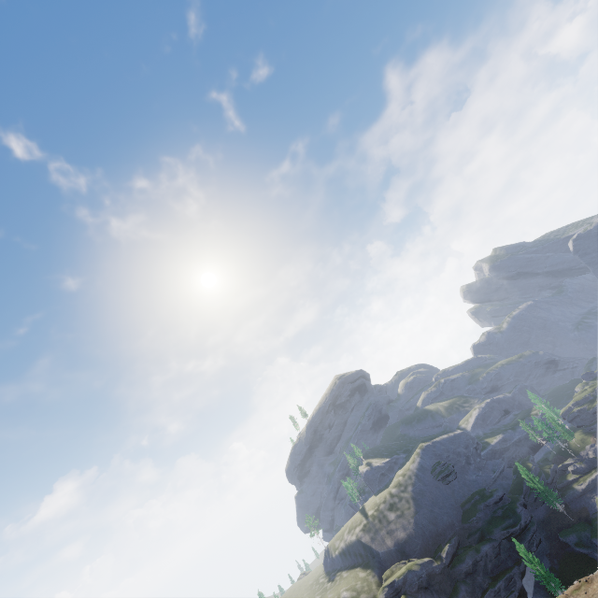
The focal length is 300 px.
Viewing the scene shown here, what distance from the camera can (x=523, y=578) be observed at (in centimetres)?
7088

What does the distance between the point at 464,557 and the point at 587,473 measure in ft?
135

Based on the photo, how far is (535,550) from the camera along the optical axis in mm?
71000

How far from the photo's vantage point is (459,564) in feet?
231

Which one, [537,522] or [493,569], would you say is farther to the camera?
[537,522]

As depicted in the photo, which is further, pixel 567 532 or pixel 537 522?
pixel 537 522

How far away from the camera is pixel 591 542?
6800 centimetres

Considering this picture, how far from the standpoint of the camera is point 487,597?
65.2 metres

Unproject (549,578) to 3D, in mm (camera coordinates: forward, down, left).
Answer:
(60281, 56419, -50580)

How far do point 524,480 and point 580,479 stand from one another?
48.8ft

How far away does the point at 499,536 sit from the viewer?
7338 centimetres

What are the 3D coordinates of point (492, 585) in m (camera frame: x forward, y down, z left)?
(66.62, 63.81, -43.20)

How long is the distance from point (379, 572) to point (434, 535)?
672 inches

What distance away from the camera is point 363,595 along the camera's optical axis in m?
73.4

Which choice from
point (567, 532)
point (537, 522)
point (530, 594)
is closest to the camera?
point (530, 594)

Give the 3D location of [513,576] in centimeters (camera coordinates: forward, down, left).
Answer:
(6750, 6275, -4841)

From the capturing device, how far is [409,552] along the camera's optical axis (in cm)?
7775

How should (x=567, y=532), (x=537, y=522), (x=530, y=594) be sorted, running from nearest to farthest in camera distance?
(x=530, y=594), (x=567, y=532), (x=537, y=522)

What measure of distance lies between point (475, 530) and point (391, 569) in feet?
80.7

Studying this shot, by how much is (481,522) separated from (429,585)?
21.5m

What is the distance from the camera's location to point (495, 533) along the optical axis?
7381 cm

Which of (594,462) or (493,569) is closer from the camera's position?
(493,569)

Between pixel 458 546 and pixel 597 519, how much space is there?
3190cm
